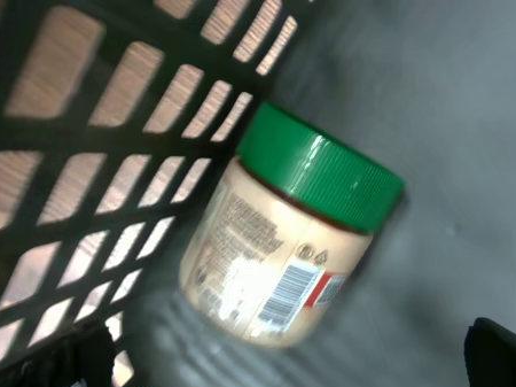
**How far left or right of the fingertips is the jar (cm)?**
0.5 to the right

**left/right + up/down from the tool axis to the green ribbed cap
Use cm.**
0.7 to the right, 2.7 up

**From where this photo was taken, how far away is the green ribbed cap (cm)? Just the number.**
13.3

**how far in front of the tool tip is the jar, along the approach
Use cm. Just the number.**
5.1

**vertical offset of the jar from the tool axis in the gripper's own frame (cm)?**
1.5 up

